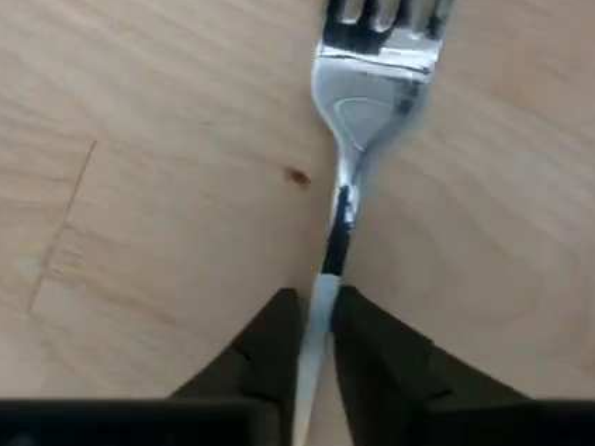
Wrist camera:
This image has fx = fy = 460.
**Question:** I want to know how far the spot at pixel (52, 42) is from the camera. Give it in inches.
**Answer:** The camera is 3.9 in from the spot at pixel (52, 42).

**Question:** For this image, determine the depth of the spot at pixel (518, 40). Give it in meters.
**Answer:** Maybe 0.102 m.

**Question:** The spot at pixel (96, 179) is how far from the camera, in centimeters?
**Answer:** It's about 10.5 cm away.

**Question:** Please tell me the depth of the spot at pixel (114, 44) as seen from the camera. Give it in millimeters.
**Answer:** It's about 100 mm away.

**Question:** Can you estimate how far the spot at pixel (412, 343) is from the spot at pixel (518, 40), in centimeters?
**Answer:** Approximately 7.1 cm.

